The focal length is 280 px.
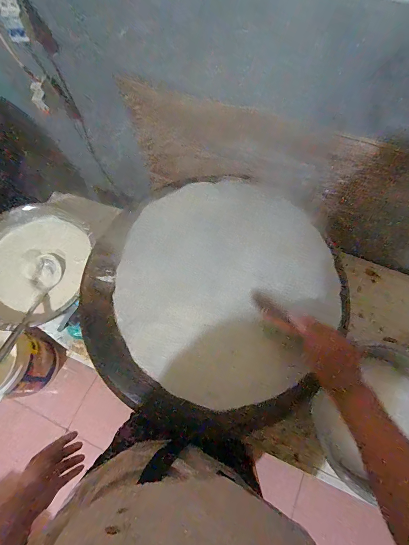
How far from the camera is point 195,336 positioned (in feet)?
1.81

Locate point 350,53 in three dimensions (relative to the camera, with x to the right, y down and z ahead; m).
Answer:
(0.285, -0.429, 0.557)

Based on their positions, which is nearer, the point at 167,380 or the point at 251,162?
the point at 167,380

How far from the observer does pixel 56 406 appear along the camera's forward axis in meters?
1.28

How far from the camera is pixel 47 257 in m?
0.89

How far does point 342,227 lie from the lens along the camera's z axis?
809mm

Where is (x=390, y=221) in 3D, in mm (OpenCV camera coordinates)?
(507, -139, 778)

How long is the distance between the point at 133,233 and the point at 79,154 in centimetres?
47.0

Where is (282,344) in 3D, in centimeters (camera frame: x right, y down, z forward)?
(14.6, 13.5, 53.4)

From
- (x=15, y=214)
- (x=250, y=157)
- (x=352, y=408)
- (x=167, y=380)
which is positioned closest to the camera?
(x=352, y=408)

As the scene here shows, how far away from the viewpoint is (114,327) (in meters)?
0.56

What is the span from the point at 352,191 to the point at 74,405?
1382 millimetres

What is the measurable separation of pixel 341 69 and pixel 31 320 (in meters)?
0.93

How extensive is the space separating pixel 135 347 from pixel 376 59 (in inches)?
29.01

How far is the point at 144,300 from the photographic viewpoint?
579mm

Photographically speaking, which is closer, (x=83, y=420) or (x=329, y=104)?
(x=329, y=104)

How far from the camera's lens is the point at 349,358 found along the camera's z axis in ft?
1.58

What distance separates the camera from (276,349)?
536 millimetres

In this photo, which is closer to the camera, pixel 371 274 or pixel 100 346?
pixel 100 346

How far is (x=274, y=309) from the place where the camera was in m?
0.55

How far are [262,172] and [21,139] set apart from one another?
697 millimetres

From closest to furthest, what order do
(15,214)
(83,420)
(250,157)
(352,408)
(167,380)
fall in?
(352,408) < (167,380) < (250,157) < (15,214) < (83,420)

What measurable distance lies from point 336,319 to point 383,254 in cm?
42.8
